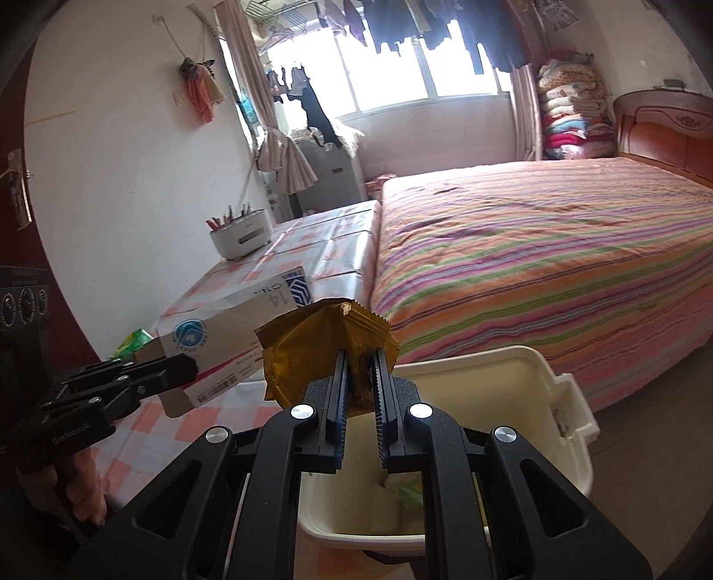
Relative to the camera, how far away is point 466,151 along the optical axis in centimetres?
235.1

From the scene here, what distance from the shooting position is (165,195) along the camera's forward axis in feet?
2.800

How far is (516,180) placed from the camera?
0.856 m

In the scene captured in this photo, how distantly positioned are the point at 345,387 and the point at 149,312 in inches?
37.91

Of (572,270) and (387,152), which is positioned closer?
(572,270)

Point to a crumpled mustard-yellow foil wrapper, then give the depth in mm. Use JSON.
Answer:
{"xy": [321, 353], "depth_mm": 130}

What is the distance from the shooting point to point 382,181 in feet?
7.396

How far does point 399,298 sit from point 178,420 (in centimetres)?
34.7

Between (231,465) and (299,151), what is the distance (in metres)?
2.003

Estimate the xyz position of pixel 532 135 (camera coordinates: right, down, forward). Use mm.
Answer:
(1689, -1523, 1932)

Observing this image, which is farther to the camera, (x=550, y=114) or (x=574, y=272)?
(x=550, y=114)

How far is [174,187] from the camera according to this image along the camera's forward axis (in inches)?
35.53

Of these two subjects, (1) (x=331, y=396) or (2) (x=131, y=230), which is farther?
(2) (x=131, y=230)

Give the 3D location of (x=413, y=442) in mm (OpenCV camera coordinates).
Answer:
(16, 44, 72)

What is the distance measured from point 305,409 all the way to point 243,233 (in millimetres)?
846

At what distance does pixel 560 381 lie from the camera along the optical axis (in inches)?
6.95

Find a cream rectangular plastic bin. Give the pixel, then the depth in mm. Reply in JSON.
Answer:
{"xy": [526, 402], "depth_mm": 211}

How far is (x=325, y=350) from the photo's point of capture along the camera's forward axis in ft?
0.429

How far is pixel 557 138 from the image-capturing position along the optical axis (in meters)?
1.689
